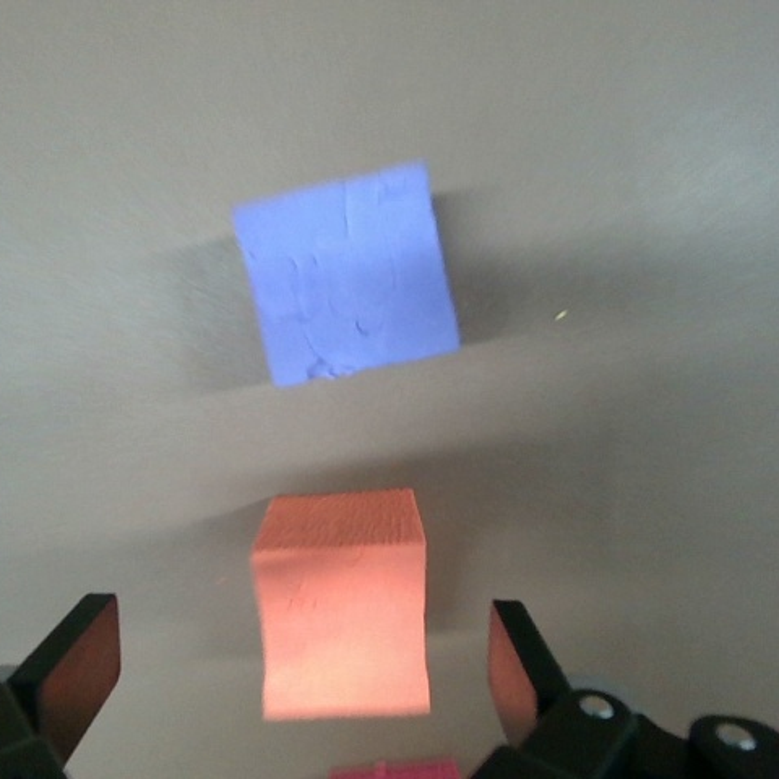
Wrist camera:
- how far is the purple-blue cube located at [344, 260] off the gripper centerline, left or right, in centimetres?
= right 1.0
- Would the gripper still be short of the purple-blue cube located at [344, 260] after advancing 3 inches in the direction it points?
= No.
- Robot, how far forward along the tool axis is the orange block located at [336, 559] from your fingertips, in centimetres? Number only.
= 4.1
